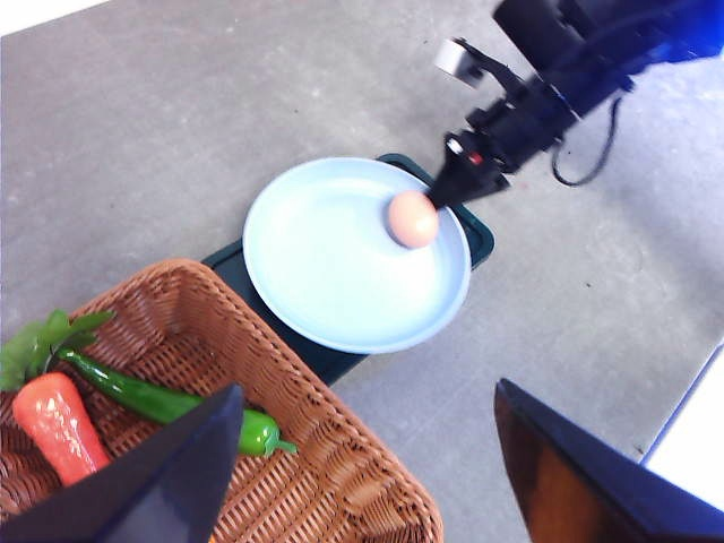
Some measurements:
the orange-red carrot is the destination; in depth from the camera, the egg goes closer
The answer for where the green pepper is vertically in the image relative to the egg is down.
Toward the orange-red carrot, the egg must move in the image in this vertical direction: down.
Moving the green pepper over to the orange-red carrot requires a horizontal shift in the frame to the left.
The horizontal direction the basket at column 182, row 330 must move in the image to reach the egg is right.
Vertical direction in the photo, the egg to the basket at column 182, row 330: down.
